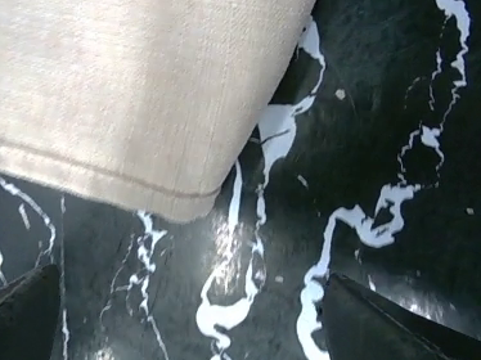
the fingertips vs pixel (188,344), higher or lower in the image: higher
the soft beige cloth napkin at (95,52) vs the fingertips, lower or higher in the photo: higher
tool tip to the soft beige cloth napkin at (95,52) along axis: 5.7 cm
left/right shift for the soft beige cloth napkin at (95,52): left: 2.7 cm
